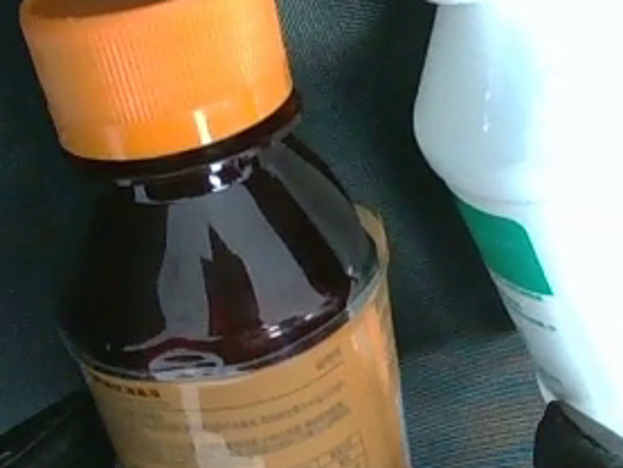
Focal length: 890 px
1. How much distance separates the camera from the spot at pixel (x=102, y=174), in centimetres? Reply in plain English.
The distance from the camera to the spot at pixel (x=102, y=174) is 10.2 cm.
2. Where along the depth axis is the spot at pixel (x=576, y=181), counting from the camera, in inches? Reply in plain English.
The range from the camera to the spot at pixel (x=576, y=181) is 4.3 in.
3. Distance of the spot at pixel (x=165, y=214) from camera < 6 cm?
No
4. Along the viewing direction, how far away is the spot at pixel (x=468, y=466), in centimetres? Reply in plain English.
From where the picture was taken, the spot at pixel (x=468, y=466) is about 19.6 cm away.
